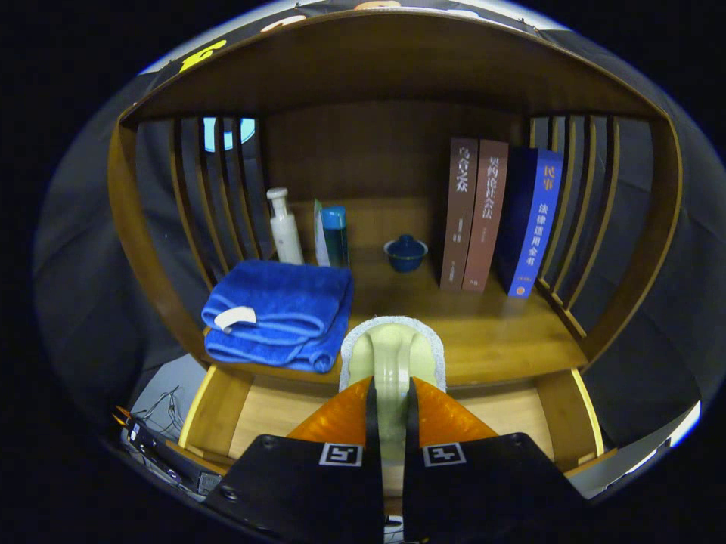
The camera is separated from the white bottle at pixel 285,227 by 40 centimeters.
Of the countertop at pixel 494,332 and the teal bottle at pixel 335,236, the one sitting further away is the teal bottle.
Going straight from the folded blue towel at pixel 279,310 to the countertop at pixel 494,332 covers 28 centimeters.
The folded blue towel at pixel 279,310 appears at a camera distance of 28 centimeters.
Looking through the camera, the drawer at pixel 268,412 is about 31 centimeters away.
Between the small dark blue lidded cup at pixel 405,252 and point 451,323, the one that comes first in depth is point 451,323.
